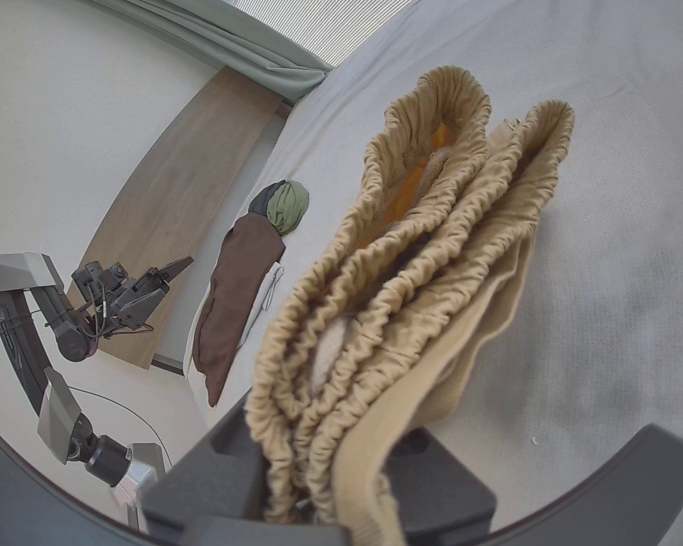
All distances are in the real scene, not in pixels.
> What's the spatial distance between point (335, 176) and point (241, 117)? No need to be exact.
Point (241, 117) lies at a distance from point (335, 176) of about 97 cm.
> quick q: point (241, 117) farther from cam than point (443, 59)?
yes
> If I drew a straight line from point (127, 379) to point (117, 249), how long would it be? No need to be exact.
The Euclidean distance from point (127, 379) to point (117, 249) measures 48 cm.
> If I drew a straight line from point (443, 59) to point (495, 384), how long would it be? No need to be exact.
The 3D distance between point (443, 59) and point (495, 384) comes to 45 cm.
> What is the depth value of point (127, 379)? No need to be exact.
Relative to the camera, point (127, 379) sits at a depth of 63 cm.
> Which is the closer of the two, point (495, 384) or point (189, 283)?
Weighing point (495, 384) against point (189, 283) for camera distance, the nearer is point (495, 384).
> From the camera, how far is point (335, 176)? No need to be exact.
Seen from the camera, point (335, 176) lies at a depth of 41 cm.
